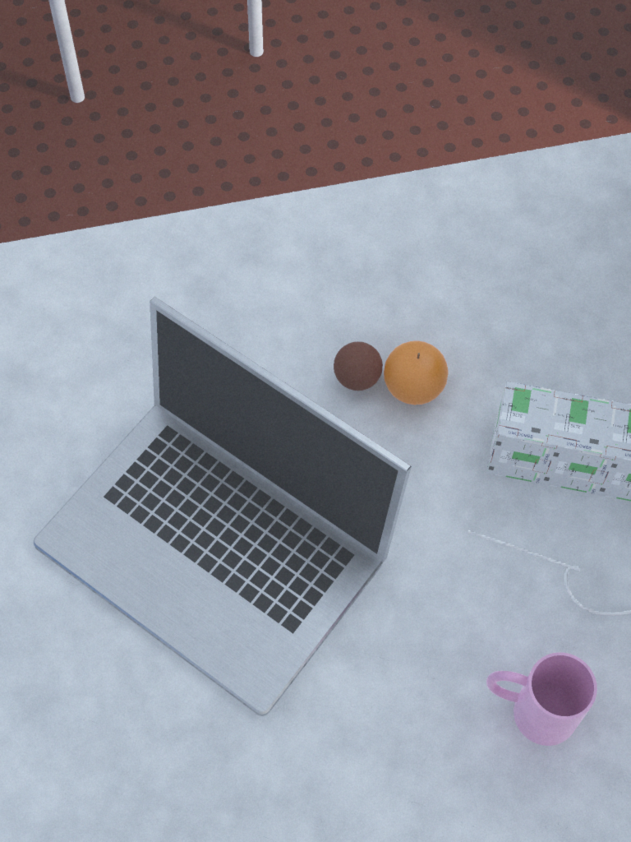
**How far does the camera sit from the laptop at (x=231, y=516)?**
1.49 m

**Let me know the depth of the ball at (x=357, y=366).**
1.53 m

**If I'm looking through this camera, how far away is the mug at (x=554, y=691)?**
1.42 m

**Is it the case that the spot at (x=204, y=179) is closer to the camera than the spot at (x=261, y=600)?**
no

